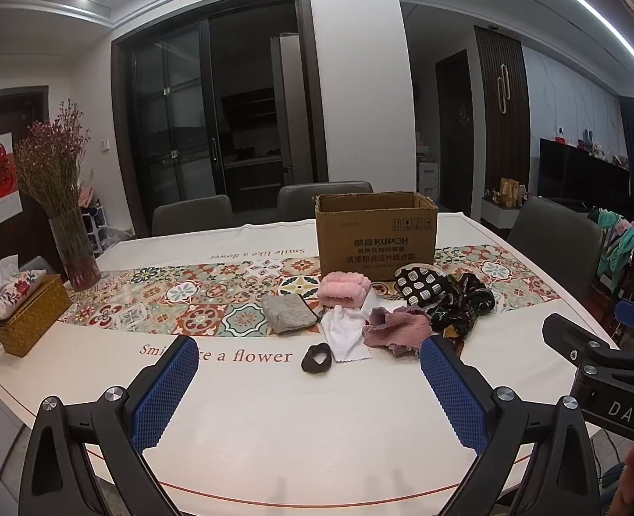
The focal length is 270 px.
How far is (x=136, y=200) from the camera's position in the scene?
1781 mm

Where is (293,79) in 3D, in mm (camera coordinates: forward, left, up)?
(1547, 154, 1215)

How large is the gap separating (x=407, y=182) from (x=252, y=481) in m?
1.79

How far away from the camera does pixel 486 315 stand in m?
0.40

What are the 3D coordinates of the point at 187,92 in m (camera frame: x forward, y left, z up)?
(1.491, 0.910, 1.185)

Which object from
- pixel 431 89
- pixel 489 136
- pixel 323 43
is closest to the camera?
pixel 323 43

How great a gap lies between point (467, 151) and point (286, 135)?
7.339ft

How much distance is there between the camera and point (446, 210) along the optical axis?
339.3 centimetres

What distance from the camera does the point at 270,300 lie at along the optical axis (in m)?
0.47

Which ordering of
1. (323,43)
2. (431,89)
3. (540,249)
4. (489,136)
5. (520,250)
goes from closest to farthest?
1. (540,249)
2. (520,250)
3. (323,43)
4. (489,136)
5. (431,89)

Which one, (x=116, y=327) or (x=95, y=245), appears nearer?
(x=116, y=327)

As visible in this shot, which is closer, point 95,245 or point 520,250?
point 520,250

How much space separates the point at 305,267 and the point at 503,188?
2580 mm

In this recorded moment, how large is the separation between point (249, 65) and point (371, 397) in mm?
4043

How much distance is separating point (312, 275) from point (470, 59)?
3.11 metres

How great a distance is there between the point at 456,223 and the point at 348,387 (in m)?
0.72

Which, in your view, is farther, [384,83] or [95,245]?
[95,245]

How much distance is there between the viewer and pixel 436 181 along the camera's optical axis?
3575 millimetres

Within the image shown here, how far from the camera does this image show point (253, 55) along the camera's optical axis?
2.82 metres

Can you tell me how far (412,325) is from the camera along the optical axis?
0.37m

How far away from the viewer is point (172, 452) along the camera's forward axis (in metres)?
0.22

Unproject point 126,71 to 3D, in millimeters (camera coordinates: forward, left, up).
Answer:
(1330, 1486, 1476)

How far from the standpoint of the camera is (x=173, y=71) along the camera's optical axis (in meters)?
1.41
